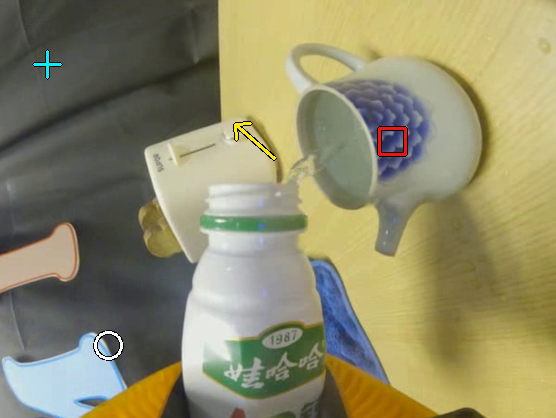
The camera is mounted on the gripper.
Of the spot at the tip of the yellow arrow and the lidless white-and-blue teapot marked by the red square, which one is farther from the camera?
The spot at the tip of the yellow arrow

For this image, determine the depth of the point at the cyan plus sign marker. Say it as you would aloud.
Thirty-six centimetres

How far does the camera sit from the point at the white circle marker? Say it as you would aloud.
Forty-one centimetres

